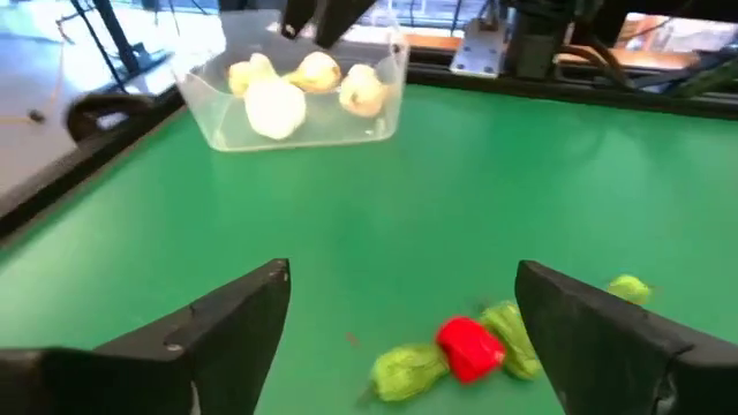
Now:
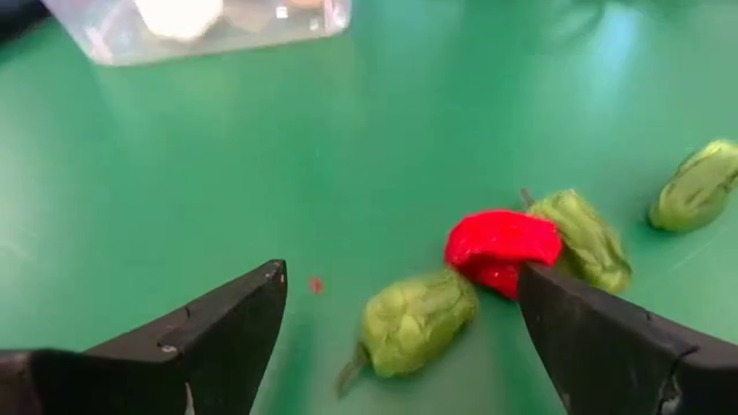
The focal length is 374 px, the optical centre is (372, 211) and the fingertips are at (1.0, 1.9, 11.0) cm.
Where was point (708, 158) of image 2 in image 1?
[619, 285]
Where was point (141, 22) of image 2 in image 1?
[248, 121]
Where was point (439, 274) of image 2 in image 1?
[426, 344]
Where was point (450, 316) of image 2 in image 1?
[429, 373]
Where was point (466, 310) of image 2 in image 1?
[440, 372]
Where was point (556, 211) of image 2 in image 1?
[502, 316]
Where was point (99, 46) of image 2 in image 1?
[217, 134]
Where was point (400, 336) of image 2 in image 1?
[395, 378]
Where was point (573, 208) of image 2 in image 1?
[511, 315]
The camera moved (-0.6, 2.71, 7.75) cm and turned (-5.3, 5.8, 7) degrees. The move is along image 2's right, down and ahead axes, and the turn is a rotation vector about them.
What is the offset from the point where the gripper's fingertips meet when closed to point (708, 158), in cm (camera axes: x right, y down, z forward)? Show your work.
Same point in image 1: (619, 285)
Lens distortion: small
Corrected for the turn = (619, 285) rotated by (5.3, -5.8, -7) degrees = (570, 220)
Parallax in x = 570 - 708 = -138 px
Pixels from centre = 570 - 372 = 198 px
Depth = (focal length * move right - pixels from centre * move ahead) / parallax = (374 * (-0.6) - 198 * 7.75) / (-138) = (-224.4 - 1534.5) / (-138) = -1758.9 / (-138) = 12.7 cm
Right of the camera: about 11.6 cm
Down from the camera: about -1.8 cm
Offset = (right, down, depth) - fingertips = (11.6, -1.8, 12.7) - (1.0, 1.9, 11.0) = (10.6, -3.7, 1.7) cm
Would closing now pinch that exact spot? no
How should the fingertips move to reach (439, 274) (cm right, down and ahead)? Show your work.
Same point in image 1: (426, 344)
Lens distortion: small
Corrected for the turn = (426, 344) rotated by (5.3, -5.8, -7) degrees = (400, 300)
Parallax in x = 400 - 439 = -39 px
Pixels from centre = 400 - 372 = 28 px
Depth = (focal length * move right - pixels from centre * move ahead) / parallax = (374 * (-0.6) - 28 * 7.75) / (-39) = (-224.4 - 217) / (-39) = -441.4 / (-39) = 11.3 cm
Right of the camera = (x - centre x) * depth / focal length = (439 - 372) * 11.3 / 374 = 2.0 cm
Down from the camera = (y - centre y) * depth / focal length = (274 - 211) * 11.3 / 374 = 1.9 cm
Offset = (right, down, depth) - fingertips = (2.0, 1.9, 11.3) - (1.0, 1.9, 11.0) = (1.0, 0.0, 0.3) cm
Would closing now pinch that exact spot? yes
